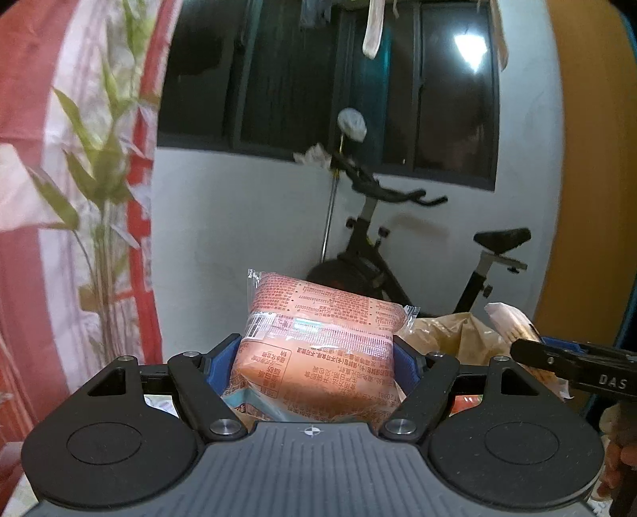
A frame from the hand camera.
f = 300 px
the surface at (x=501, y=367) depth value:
3 inches
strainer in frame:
0
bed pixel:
not in view
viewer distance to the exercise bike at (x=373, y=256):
52 inches
